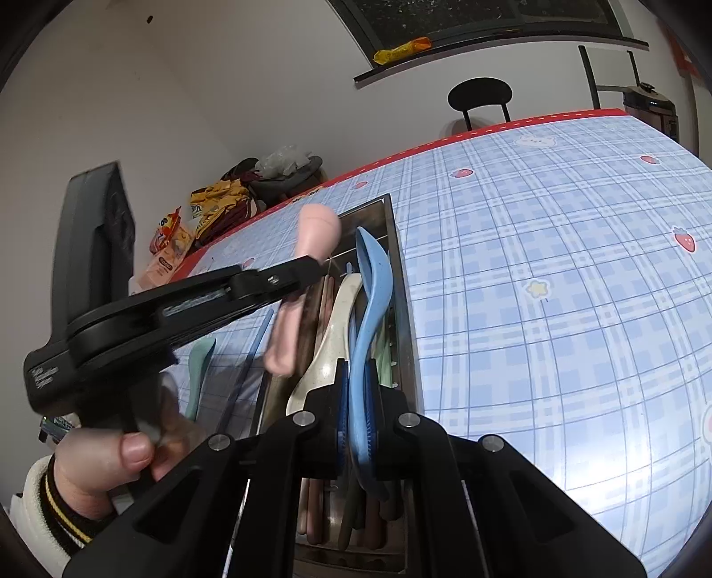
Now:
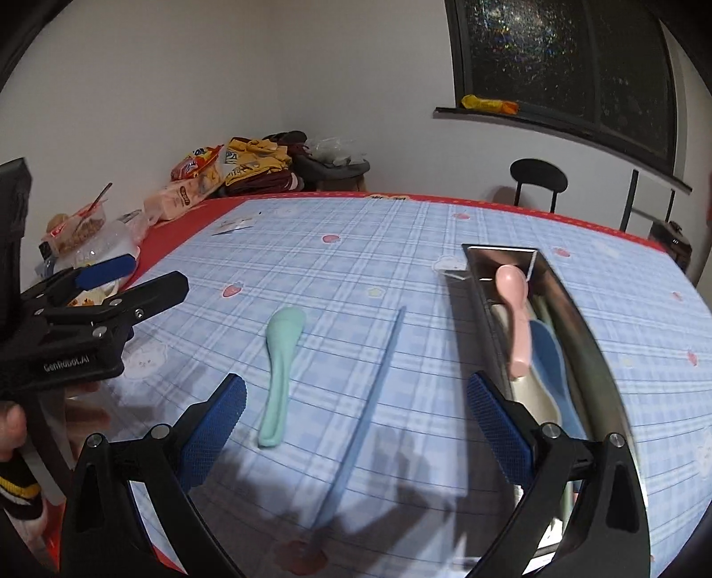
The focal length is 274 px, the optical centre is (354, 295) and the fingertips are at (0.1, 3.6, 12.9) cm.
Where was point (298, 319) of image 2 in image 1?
[204, 345]
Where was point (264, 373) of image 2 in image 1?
[189, 391]
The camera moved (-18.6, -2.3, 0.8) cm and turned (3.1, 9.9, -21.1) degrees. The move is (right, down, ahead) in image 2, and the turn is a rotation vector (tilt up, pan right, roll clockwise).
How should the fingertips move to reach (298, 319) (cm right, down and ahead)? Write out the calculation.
Same point in image 1: (204, 345)
Lens distortion: too large to triangulate
Depth ≈ 25.6 cm
Right of the camera = (x − centre x) × depth ÷ focal length = (298 − 354) × 25.6 ÷ 274 = -5.2 cm
Down from the camera = (y − centre y) × depth ÷ focal length = (319 − 295) × 25.6 ÷ 274 = 2.2 cm
Offset = (right, down, depth) − fingertips = (-5.2, 2.2, 25.6) − (0.1, 3.6, 12.9) = (-5.3, -1.4, 12.7) cm
Between the fingers? no
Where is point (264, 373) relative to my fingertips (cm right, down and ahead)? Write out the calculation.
Same point in image 1: (189, 391)
Lens distortion: too large to triangulate
Depth ≈ 21.3 cm
Right of the camera ≈ -7.5 cm
Down from the camera ≈ 6.5 cm
Offset = (right, down, depth) − fingertips = (-7.5, 6.5, 21.3) − (0.1, 3.6, 12.9) = (-7.6, 2.9, 8.4) cm
Between the fingers? no
